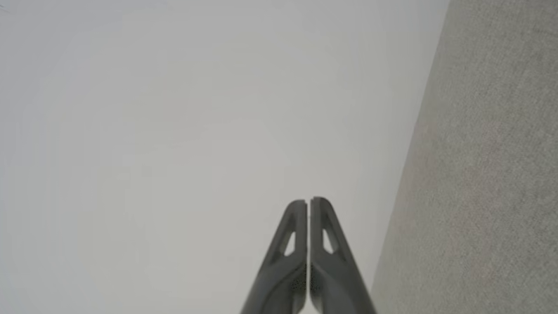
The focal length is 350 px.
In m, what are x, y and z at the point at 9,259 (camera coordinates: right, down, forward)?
(-0.500, 0.191, 0.663)

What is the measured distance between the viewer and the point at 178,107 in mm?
548

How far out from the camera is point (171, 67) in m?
0.521

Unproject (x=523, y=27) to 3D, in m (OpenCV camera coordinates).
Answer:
(0.154, -0.081, 0.204)

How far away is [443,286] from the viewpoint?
0.287 meters

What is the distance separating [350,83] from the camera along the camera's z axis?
0.536m

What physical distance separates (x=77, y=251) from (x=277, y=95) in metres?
0.474

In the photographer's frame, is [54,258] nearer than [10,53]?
No

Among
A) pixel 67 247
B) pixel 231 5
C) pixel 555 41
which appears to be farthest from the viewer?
pixel 67 247

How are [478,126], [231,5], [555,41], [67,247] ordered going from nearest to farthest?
[555,41] → [478,126] → [231,5] → [67,247]

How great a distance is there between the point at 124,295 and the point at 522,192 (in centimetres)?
73.3

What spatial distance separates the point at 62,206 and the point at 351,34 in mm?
565

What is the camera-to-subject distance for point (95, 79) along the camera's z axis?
530mm

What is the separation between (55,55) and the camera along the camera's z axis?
51.5cm

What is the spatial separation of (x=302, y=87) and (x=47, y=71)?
0.380m

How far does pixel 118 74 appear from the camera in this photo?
20.76 inches

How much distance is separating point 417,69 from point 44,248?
0.729 meters

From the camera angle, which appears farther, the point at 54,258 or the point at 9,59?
the point at 54,258

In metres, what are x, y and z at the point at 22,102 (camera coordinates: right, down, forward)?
(-0.391, -0.084, 0.542)

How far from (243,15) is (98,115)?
27.6 centimetres

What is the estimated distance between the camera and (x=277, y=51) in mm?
513

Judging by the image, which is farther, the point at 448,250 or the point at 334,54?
the point at 334,54

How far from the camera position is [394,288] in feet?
1.392
